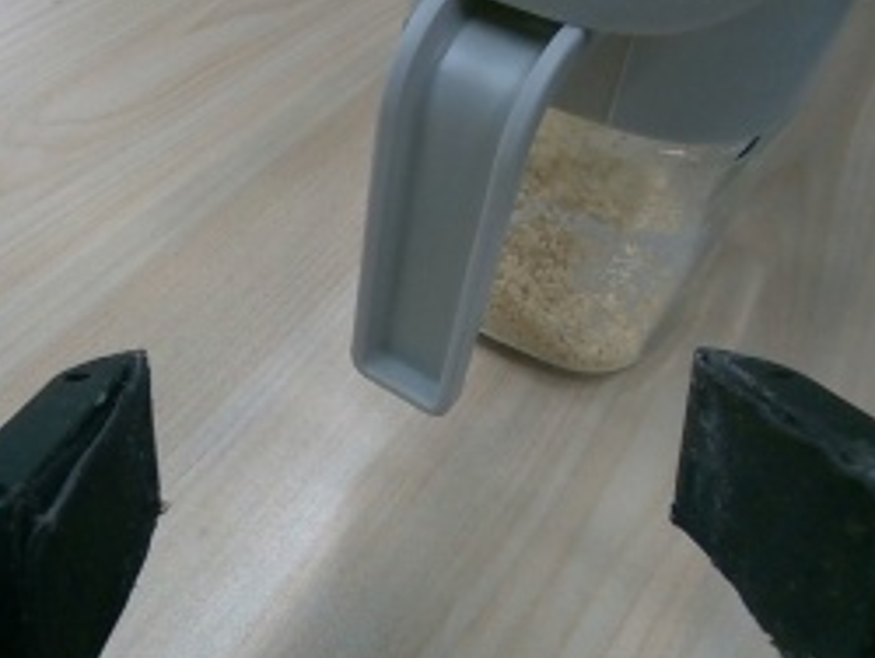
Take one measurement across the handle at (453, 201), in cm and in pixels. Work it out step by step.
Actual size: about 2.2 cm
Endpoints: (372, 173), (504, 220)
Apparent size = sqrt((504 - 372)^2 + (220 - 173)^2) = 140 px
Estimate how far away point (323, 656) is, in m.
0.138
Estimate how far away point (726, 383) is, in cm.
8.7
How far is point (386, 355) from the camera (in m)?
0.142
